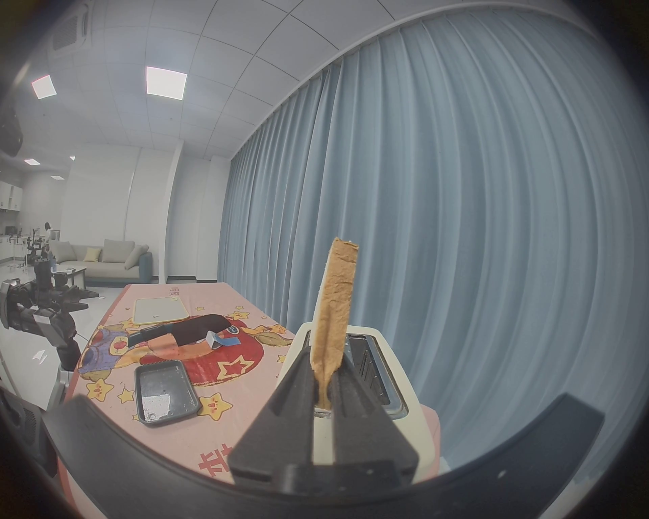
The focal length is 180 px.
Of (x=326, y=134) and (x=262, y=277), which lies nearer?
(x=326, y=134)

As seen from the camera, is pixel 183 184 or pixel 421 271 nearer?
pixel 421 271

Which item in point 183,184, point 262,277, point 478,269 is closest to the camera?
point 478,269

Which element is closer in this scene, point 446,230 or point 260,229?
point 446,230

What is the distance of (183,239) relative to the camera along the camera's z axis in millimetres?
3183

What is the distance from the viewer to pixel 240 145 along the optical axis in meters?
2.871

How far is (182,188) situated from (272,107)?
2.709 meters

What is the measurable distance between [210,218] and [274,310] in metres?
3.202

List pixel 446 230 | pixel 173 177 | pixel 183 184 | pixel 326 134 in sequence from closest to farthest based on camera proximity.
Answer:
pixel 446 230 → pixel 326 134 → pixel 173 177 → pixel 183 184

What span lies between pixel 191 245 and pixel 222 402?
4200 millimetres

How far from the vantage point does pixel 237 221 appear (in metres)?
2.486

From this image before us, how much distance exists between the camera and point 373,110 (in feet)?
2.810

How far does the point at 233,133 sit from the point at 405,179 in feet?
10.581

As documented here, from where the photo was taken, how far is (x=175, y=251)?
3099 mm

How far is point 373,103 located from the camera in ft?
2.781

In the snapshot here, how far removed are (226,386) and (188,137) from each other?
162.82 inches

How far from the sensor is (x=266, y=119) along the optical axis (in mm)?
2107

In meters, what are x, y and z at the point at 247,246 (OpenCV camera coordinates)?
(-0.948, -0.148, 2.053)

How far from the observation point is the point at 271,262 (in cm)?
151.9

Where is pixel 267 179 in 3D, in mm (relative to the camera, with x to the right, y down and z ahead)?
(-618, -851, 1761)

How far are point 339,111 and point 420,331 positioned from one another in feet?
4.813

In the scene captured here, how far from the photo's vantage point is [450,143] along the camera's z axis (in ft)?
1.864

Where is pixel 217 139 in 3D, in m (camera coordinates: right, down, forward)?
(-2.035, -2.258, 2.603)
